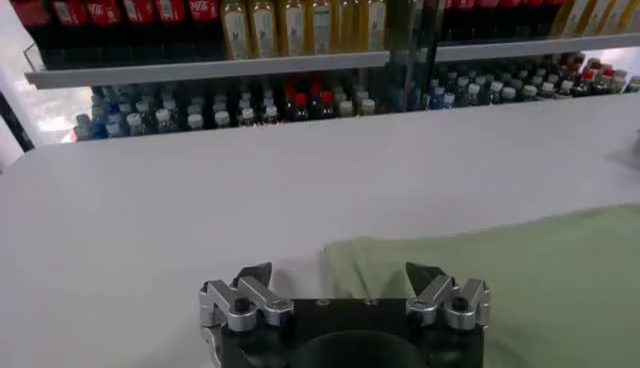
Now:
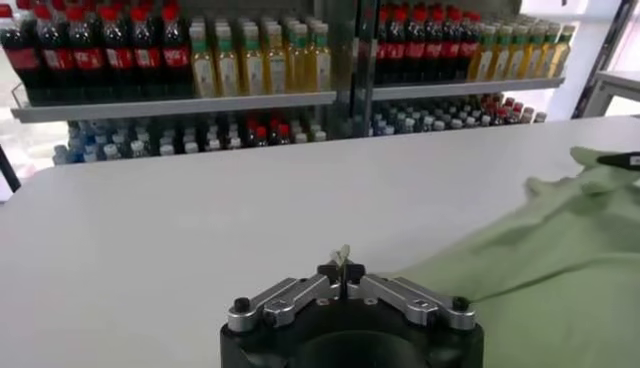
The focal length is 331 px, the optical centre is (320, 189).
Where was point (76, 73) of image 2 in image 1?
[91, 29]
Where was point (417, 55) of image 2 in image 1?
[492, 4]
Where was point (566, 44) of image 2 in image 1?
out of view
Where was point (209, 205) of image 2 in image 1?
[248, 210]
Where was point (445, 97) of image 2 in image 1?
[516, 58]
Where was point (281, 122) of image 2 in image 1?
[322, 88]
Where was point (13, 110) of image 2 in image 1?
[27, 74]
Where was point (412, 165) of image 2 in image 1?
[527, 151]
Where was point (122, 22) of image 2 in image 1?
out of view
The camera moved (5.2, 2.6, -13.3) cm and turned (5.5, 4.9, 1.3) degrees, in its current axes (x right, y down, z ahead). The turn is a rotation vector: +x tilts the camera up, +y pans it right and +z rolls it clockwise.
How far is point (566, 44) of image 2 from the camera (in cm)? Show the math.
Same point in image 1: out of view, so can't triangulate
Depth ≈ 125.1 cm
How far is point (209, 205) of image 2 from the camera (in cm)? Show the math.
Same point in image 1: (248, 210)
Lens distortion: small
With the camera's turn undone = (248, 210) rotated by (-5.5, -4.9, -1.3) degrees = (218, 245)
Disparity in y = 245 − 205 = 40 px
Pixels from centre = 245 − 189 = 56 px
Depth = (focal length × move down − pixels from centre × move ahead) / disparity = (331 × 2.6 − 56 × (-13.3)) / 40 = (860.6 − (-744.8)) / 40 = 1605.4 / 40 = 40.1 cm
